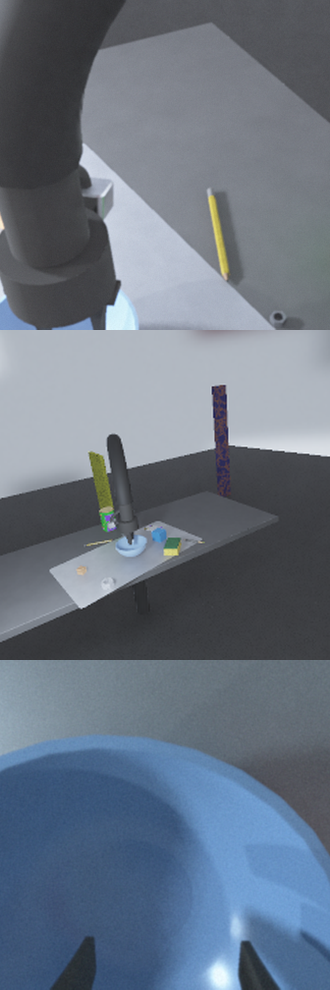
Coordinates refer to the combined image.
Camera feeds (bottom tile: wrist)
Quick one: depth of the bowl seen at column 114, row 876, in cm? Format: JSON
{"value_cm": 12.8}
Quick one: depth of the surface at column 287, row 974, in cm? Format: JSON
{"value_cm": 10.6}
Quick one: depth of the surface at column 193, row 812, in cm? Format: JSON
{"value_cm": 10.8}
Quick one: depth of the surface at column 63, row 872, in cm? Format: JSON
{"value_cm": 12.7}
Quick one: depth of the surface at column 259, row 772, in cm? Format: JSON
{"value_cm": 12.0}
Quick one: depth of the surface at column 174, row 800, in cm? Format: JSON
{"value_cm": 10.6}
